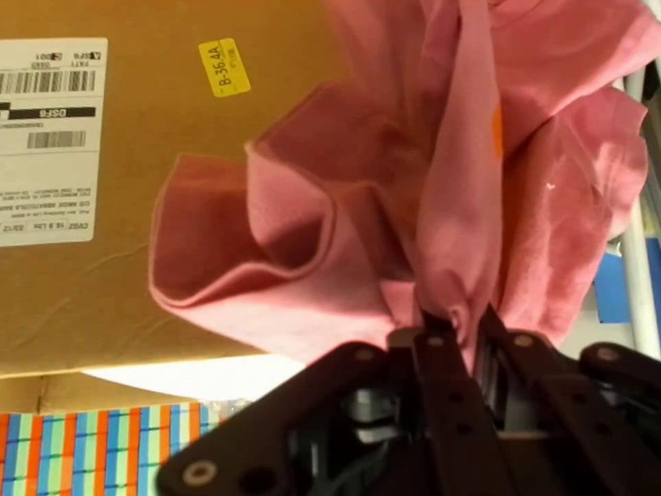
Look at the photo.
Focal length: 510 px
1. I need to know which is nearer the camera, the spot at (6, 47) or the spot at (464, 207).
the spot at (464, 207)
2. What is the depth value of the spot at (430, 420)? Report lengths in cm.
9cm
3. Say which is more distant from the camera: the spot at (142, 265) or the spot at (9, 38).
the spot at (9, 38)
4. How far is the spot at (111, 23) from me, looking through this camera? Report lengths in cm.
37cm
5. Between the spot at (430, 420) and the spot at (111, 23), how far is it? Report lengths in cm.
38cm
